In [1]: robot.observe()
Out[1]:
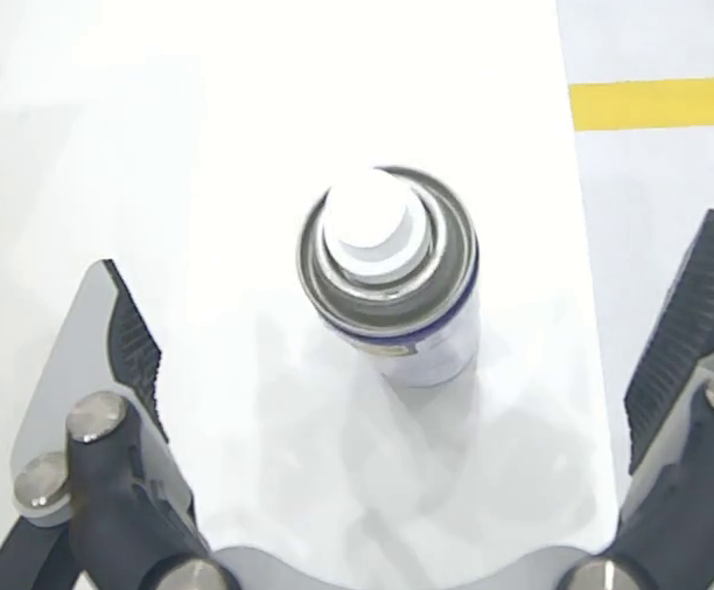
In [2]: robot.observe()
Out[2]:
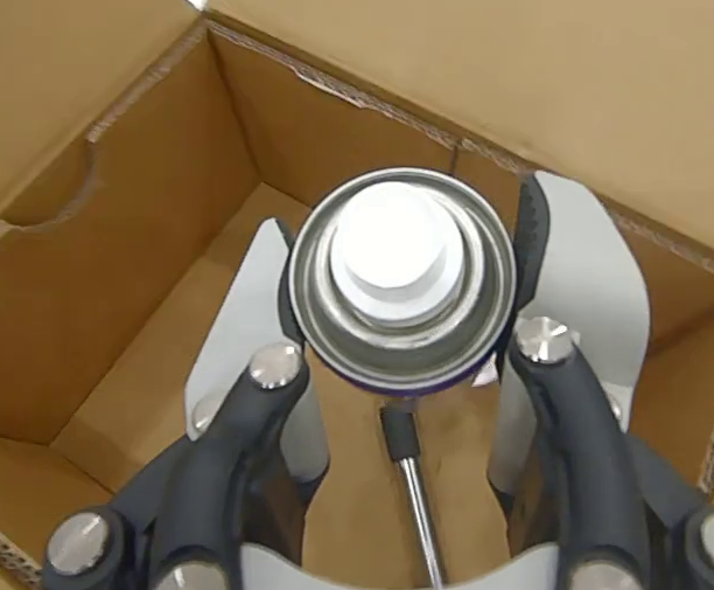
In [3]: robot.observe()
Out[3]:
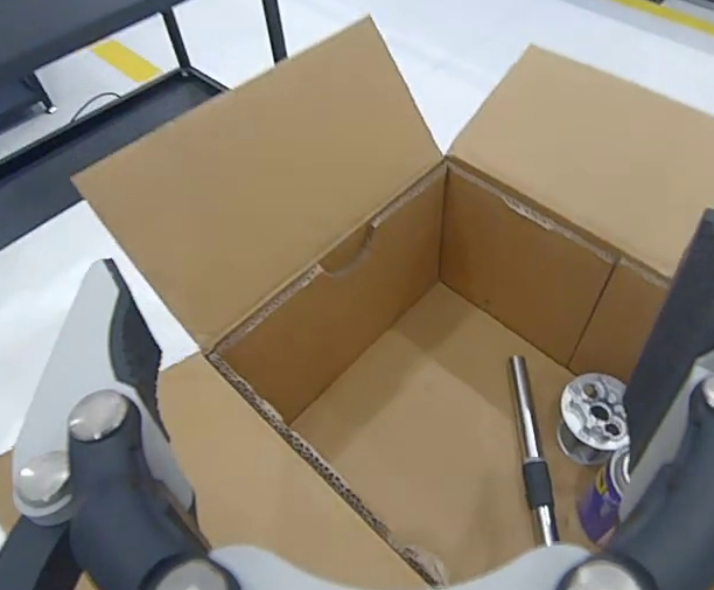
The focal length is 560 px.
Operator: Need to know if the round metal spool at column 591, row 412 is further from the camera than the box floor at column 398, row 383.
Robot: No
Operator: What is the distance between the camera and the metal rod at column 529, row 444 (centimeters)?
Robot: 44.2 cm
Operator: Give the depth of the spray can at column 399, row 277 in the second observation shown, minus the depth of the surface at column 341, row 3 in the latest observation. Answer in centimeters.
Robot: -198.5 cm
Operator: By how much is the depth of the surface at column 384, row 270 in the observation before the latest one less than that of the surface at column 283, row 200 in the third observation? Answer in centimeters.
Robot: 27.6 cm
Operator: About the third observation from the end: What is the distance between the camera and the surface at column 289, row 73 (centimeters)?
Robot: 26.6 cm
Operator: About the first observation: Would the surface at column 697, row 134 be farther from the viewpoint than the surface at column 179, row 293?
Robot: Yes
